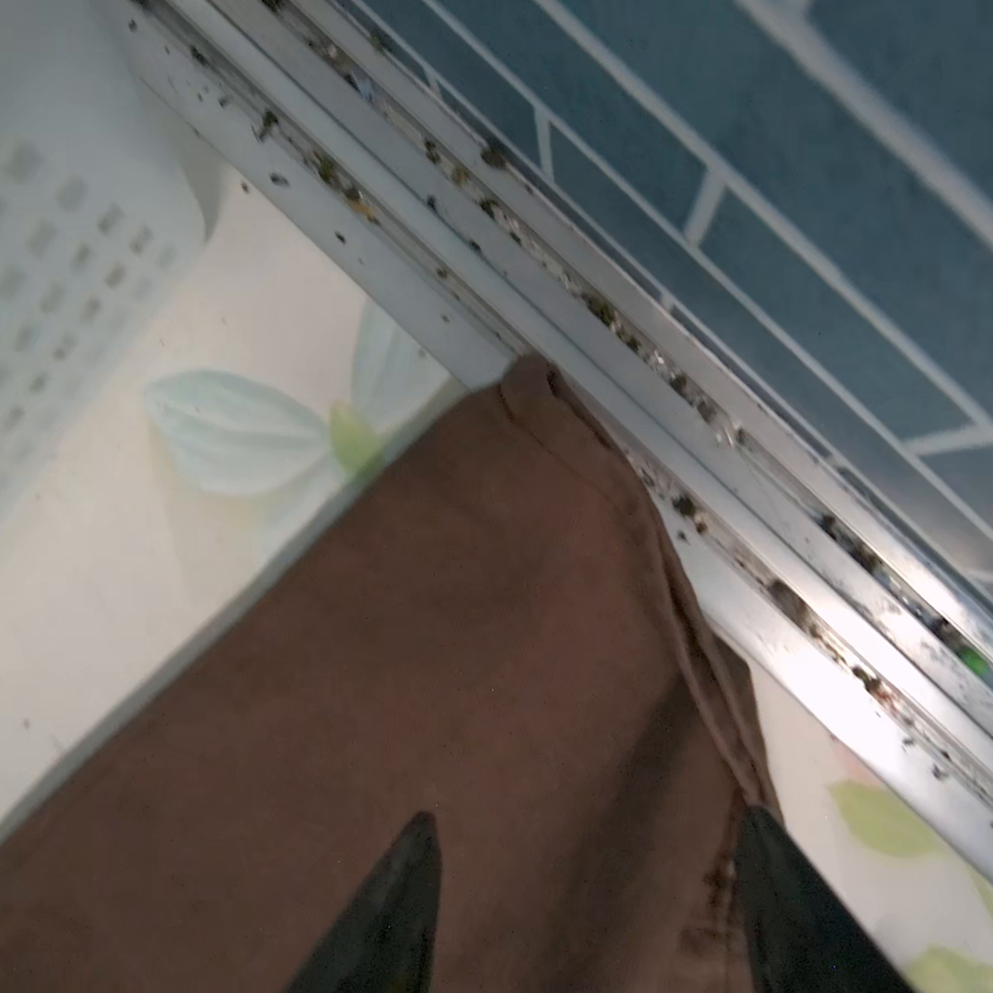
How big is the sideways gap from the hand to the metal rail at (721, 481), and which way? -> 5.5 cm to the right
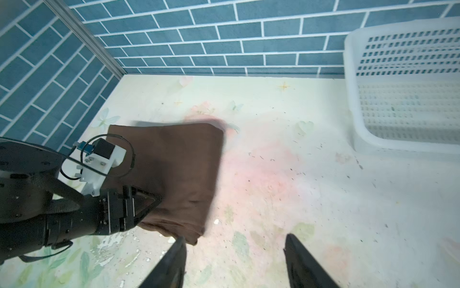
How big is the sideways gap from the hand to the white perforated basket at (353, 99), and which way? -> 20.9 cm to the right
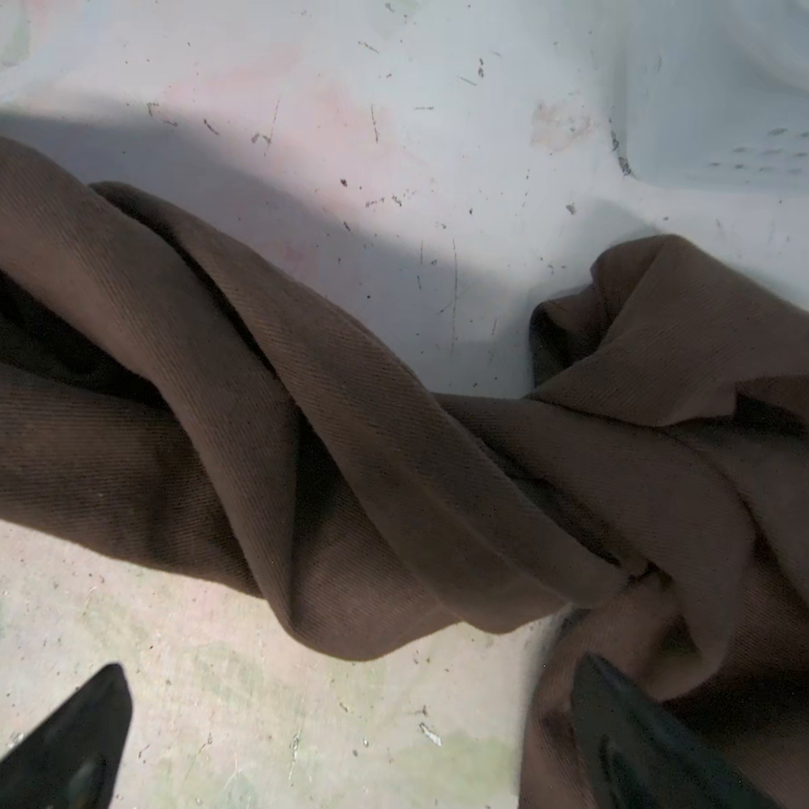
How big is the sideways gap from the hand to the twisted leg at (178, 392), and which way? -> 4.8 cm to the left
